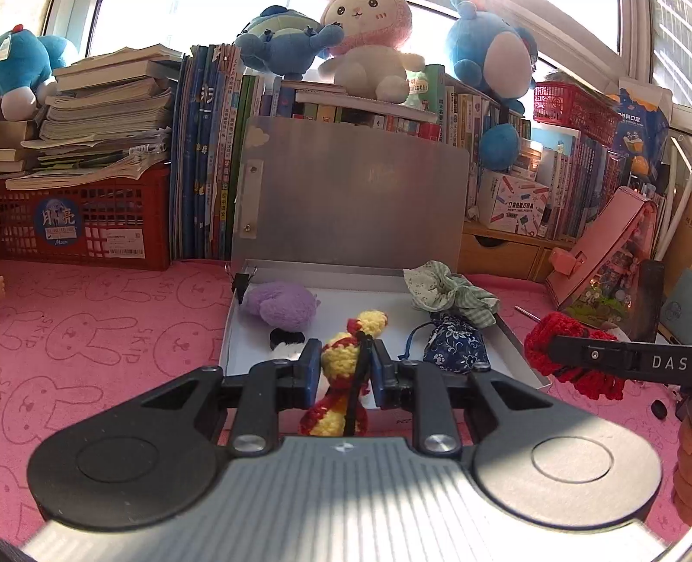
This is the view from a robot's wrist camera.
Is point column 226, row 333 located more distant from the camera compared to point column 151, row 233? Yes or no?
=> no
Which of point column 252, row 295 or point column 347, row 78 is the shorter distance from the camera?
=> Going with point column 252, row 295.
Compute the depth of point column 210, row 265 in camera coordinates. Measure in cm.
=> Looks like 40.9 cm.
Guess how far point column 604, row 152 is from the lens. Measure in cm.
=> Its depth is about 49.8 cm.
Find the depth of point column 541, row 363. Measure in cm.
=> Approximately 19.2 cm.
Straight-line distance, point column 210, row 265 to point column 541, row 363 in cm?
=> Straight line: 39.3 cm.
How long would a straight line from point column 347, row 78 to point column 252, row 295 be in cm?
=> About 33.1 cm, straight-line.
